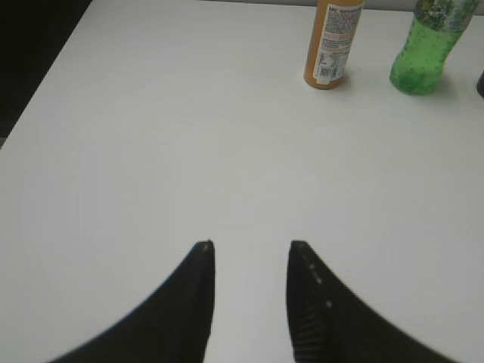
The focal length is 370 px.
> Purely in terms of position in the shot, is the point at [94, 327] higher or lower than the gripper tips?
Lower.
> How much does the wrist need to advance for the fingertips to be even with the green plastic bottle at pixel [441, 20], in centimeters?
34.0 centimetres.
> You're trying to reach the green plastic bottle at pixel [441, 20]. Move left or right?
Right.
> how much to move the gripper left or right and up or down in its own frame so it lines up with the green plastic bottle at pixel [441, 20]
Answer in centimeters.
21.1 centimetres to the right, 8.3 centimetres up.
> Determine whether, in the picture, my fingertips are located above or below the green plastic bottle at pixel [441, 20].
Below.
